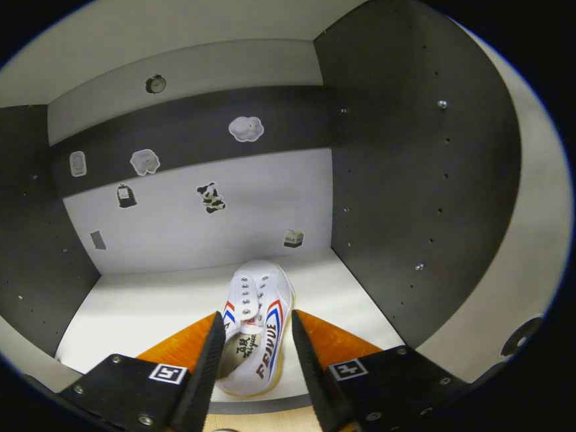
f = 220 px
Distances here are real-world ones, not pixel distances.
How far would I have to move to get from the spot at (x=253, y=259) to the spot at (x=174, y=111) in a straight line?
Somewhere around 32.7 centimetres.
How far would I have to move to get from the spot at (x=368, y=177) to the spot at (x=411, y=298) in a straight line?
Somewhere around 16.5 centimetres.
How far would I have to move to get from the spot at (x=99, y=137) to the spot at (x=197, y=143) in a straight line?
Somewhere around 17.5 centimetres.
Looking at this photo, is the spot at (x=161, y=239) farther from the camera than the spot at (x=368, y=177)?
yes
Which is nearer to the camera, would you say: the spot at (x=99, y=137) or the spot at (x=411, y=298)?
Pretty sure it's the spot at (x=411, y=298).
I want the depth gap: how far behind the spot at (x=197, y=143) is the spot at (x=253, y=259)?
The spot at (x=253, y=259) sits 12.6 centimetres further back.
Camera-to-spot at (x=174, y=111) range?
I'd estimate 23.8 centimetres.
